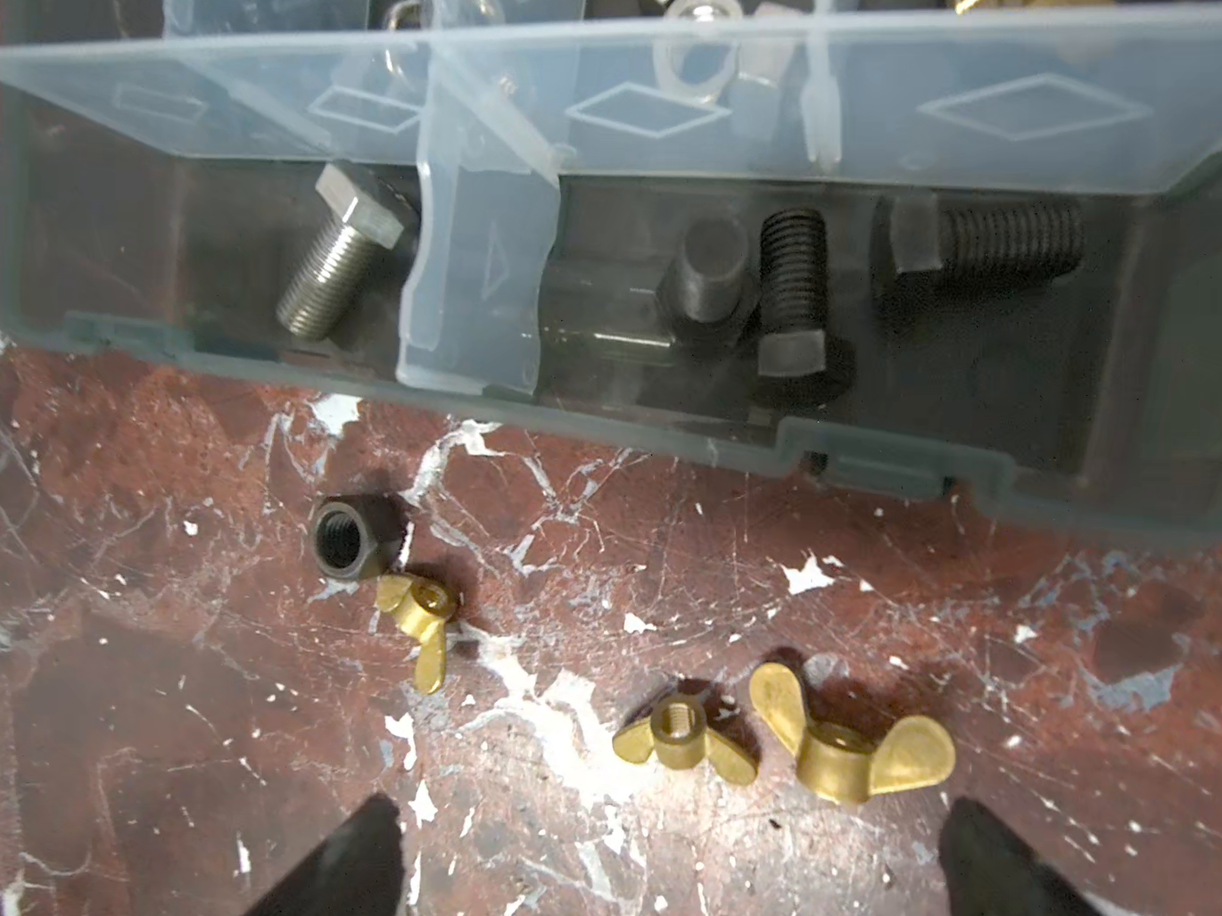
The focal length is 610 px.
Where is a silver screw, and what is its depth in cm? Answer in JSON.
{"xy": [374, 220], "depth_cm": 16.8}
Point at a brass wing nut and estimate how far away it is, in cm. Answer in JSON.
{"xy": [849, 766], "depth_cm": 14.1}
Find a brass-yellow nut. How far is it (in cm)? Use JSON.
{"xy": [415, 599], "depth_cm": 17.7}
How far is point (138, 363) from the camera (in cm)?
22.4
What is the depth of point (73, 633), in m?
0.240
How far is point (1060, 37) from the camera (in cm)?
8.7
